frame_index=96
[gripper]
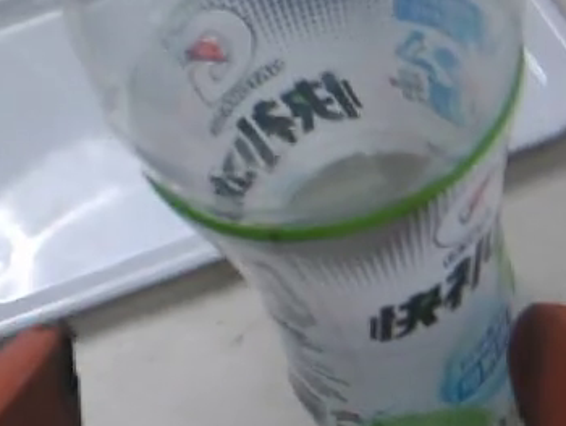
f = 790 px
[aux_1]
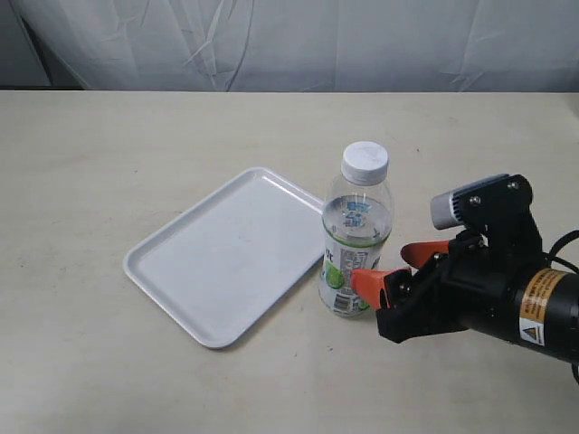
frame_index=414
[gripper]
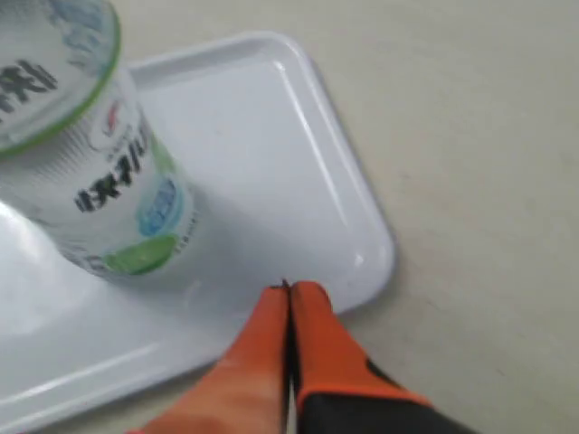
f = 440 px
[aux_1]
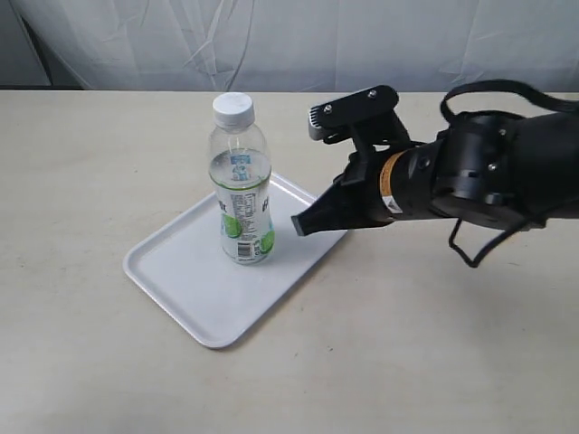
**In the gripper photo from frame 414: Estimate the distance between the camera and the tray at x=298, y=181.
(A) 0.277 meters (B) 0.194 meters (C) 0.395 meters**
A

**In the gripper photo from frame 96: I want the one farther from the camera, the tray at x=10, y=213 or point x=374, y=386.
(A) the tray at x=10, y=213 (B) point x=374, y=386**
A

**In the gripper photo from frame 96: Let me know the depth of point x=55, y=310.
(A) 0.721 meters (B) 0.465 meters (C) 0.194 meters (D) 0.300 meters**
D

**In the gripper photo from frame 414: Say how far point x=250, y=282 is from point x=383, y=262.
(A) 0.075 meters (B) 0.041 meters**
A

